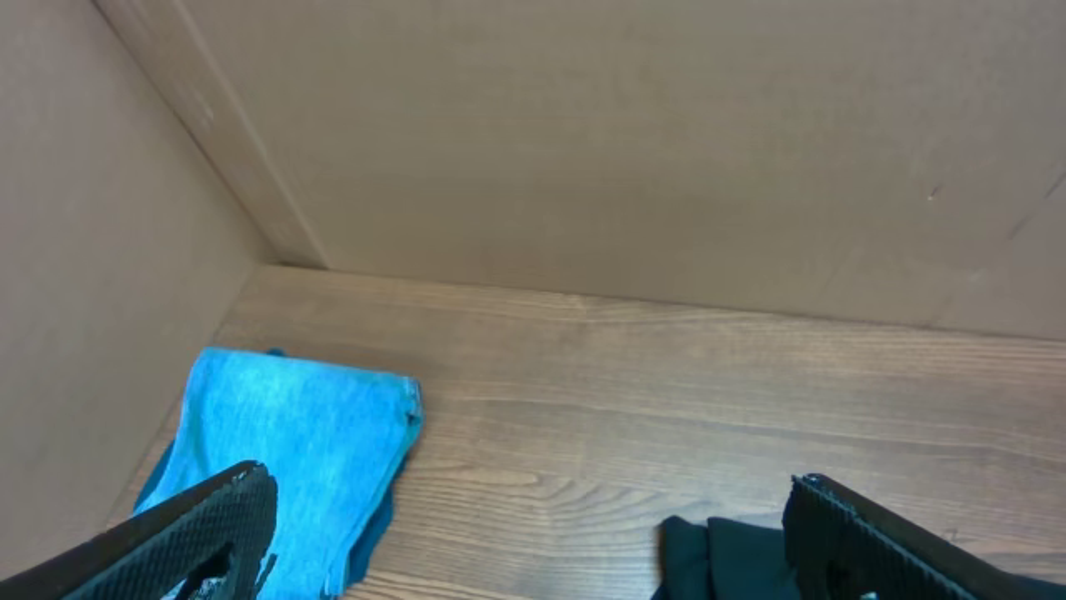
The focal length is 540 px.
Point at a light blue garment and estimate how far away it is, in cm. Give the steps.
Position in the image: (320, 419)
Opposite edges: (181, 425), (377, 505)
Apparent size = √((377 - 181)² + (505 - 425)²) = 212 px
Physical size ≈ 21.6 cm
Depth = focal length · physical size / apparent size = 540 · 21.6 / 212 = 55.0 cm
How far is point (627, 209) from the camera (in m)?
0.60
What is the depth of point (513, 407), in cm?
65.6
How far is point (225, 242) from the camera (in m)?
0.74
